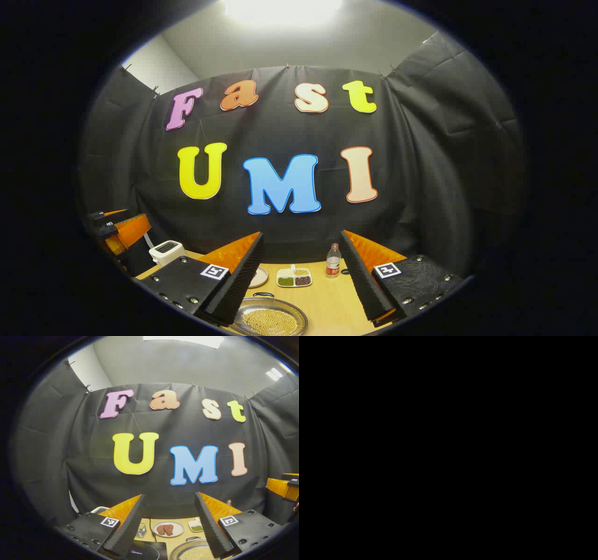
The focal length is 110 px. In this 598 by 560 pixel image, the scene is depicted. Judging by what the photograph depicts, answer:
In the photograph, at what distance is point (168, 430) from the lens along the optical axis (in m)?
0.766

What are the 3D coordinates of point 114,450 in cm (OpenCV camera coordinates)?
(-26.9, 2.1, 76.3)

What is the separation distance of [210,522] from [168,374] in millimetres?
2731

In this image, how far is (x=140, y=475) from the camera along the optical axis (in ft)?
2.371

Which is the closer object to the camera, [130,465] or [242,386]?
[130,465]

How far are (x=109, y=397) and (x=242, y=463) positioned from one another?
142.6cm

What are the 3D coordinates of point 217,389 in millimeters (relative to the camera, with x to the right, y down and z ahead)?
(722, -772, 818)

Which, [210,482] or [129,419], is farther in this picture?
[129,419]

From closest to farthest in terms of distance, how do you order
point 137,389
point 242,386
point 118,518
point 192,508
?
1. point 118,518
2. point 192,508
3. point 137,389
4. point 242,386

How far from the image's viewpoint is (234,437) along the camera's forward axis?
68.3 cm

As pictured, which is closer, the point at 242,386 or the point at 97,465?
the point at 97,465

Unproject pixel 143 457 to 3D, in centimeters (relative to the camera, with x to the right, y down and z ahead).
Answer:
(-4.8, 7.4, 74.7)

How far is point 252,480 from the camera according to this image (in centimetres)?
55.9

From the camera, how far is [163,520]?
2.002 feet

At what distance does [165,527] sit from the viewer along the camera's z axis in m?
0.497

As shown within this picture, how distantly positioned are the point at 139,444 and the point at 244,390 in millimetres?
2961

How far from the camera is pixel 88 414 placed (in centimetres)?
84.6

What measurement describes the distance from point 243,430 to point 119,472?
1176 millimetres

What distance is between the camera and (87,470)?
0.745 metres

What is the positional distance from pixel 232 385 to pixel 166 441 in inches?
100.69

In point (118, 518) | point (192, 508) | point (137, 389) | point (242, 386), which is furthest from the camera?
point (242, 386)

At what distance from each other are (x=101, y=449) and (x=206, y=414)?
933 millimetres

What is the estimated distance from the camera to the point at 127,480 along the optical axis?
0.723 meters
